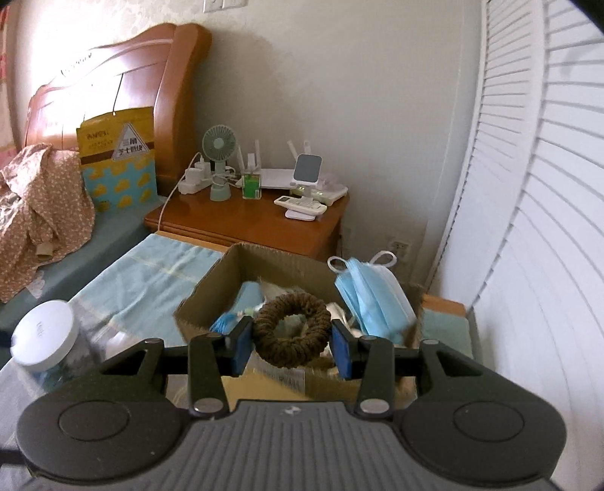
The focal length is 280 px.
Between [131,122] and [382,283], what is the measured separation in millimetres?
809

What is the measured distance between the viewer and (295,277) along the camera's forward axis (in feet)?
1.11

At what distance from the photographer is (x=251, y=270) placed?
35.4cm

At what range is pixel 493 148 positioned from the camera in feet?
1.46

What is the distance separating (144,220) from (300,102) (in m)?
0.58

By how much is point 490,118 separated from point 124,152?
3.216ft

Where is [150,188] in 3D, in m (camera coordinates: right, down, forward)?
(-0.457, -0.231, 0.805)

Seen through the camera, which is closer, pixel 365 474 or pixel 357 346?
pixel 365 474

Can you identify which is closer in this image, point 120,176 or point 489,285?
point 489,285

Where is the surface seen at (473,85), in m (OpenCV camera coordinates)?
(0.498, -0.478, 0.541)

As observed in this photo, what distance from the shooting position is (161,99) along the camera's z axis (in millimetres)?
718

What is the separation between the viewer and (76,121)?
0.92m

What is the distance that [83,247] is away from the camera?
59.3 cm

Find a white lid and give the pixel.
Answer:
[42, 340]

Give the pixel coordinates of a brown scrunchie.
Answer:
(291, 332)

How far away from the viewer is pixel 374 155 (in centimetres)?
79.1

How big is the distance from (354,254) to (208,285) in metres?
0.78

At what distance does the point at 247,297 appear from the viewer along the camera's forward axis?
0.998 ft

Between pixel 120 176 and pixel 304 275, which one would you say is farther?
pixel 120 176

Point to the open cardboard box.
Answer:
[211, 291]
